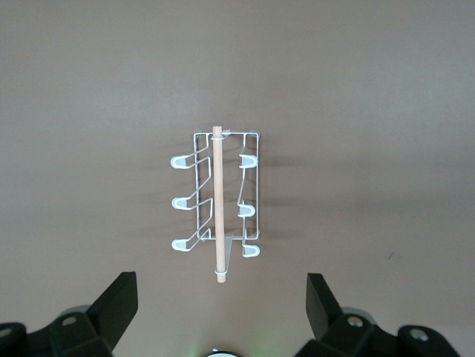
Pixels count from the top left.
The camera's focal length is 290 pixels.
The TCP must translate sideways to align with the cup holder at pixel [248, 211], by 2.3cm right.
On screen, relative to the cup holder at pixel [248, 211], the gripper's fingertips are lower.
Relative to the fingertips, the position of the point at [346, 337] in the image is lower.
